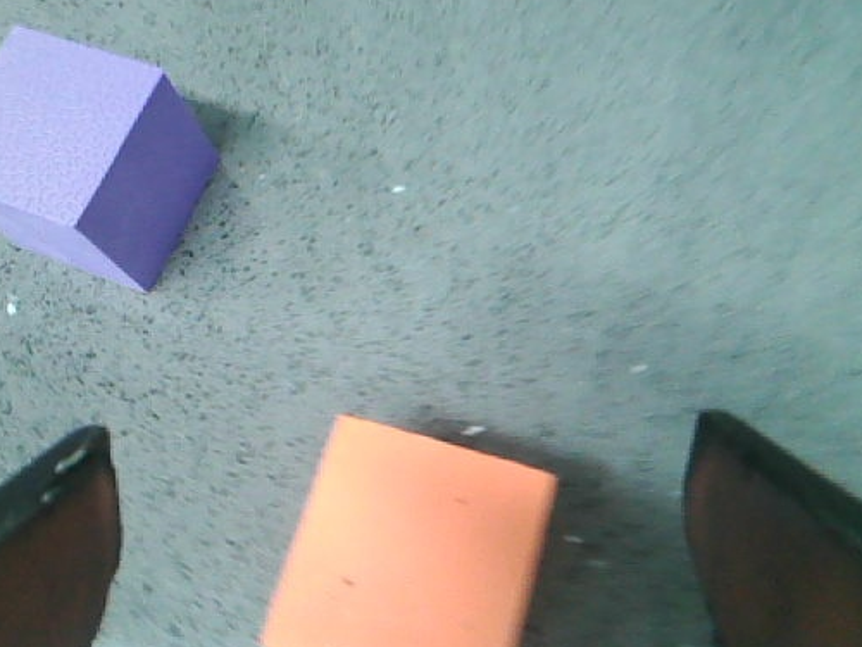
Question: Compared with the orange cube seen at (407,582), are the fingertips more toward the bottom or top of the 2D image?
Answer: Top.

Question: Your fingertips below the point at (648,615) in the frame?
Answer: No.

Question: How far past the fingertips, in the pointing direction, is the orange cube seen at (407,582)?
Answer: 71mm.

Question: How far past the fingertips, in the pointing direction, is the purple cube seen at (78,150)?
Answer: 165mm.

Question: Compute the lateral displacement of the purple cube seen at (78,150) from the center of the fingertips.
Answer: Left 106mm.

